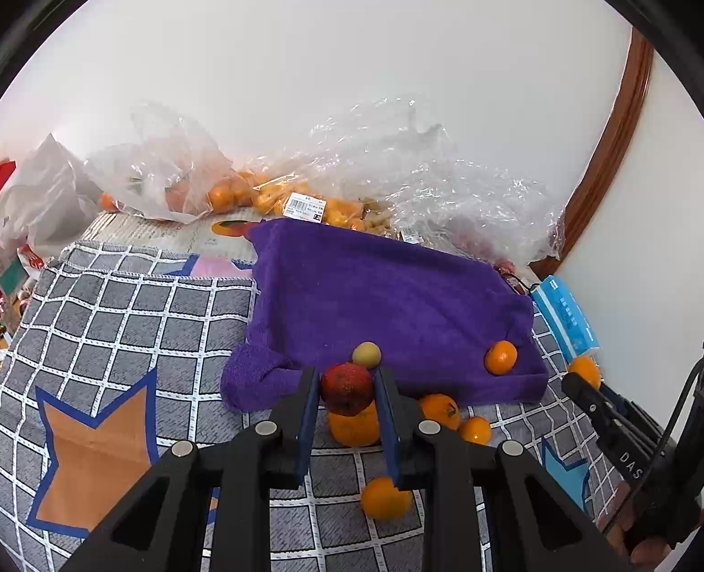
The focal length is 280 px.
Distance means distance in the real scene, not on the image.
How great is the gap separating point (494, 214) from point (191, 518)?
0.434 m

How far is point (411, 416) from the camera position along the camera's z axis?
0.081m

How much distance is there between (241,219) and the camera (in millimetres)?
352

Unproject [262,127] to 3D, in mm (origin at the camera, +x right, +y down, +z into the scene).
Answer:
(-138, -249, 368)

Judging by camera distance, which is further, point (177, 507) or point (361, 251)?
point (361, 251)

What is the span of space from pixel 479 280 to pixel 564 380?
251 millimetres

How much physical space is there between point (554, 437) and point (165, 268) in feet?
1.605

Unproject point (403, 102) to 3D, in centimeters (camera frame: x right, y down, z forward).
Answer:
(6.6, -23.4, 29.4)

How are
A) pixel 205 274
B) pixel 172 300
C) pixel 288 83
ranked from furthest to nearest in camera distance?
1. pixel 288 83
2. pixel 205 274
3. pixel 172 300

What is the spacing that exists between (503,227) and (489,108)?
23.7 cm

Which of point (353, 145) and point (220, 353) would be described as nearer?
point (220, 353)

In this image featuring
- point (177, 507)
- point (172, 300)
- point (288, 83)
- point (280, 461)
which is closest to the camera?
point (177, 507)

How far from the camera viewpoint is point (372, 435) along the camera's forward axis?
0.573 feet

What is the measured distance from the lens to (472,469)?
0.058 meters

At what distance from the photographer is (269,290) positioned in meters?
0.229

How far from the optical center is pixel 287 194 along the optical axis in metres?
0.371

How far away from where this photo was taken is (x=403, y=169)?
39.0 cm

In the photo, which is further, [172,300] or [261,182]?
[261,182]

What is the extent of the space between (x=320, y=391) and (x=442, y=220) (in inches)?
13.24

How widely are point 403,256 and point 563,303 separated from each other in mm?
298

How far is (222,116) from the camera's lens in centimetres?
33.9

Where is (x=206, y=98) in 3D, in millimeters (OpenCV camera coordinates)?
(-219, -294, 313)

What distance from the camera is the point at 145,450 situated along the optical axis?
0.124 meters
